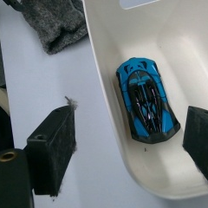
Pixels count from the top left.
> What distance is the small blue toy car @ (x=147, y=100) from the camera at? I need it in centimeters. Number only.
27.6
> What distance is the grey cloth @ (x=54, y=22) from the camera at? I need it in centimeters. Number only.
34.8
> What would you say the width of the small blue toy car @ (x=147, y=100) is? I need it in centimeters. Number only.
6.3
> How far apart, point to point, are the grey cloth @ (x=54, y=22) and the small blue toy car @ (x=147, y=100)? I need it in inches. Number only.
9.0
